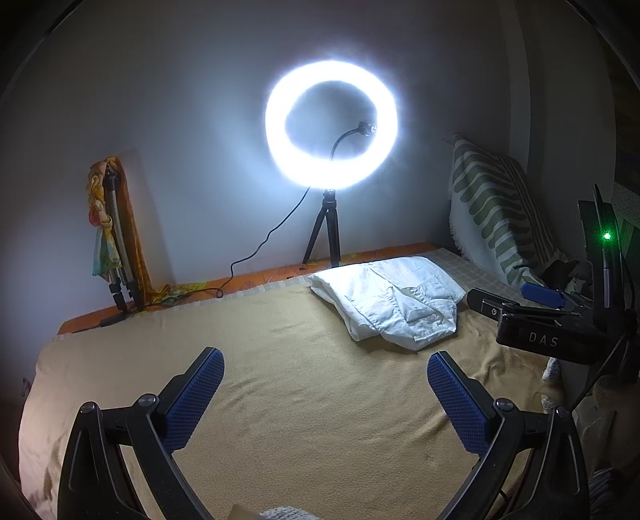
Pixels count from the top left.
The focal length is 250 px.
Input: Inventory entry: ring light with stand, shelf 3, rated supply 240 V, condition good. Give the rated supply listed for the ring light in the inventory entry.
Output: The ring light's rated supply is listed as 240 V.
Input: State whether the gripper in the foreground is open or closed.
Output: It is open.
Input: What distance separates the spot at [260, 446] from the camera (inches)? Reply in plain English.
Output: Roughly 8.8 in.
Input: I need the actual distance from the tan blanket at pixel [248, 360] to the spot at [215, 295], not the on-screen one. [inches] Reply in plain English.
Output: Somewhere around 8.4 in.
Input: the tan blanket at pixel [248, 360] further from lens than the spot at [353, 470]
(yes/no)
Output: yes
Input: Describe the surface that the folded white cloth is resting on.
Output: It rests on a flat, bed-like surface covered with a tan blanket.
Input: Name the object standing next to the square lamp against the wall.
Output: The lamp is round, not square; a patterned cloth draped over a stand is to its left.
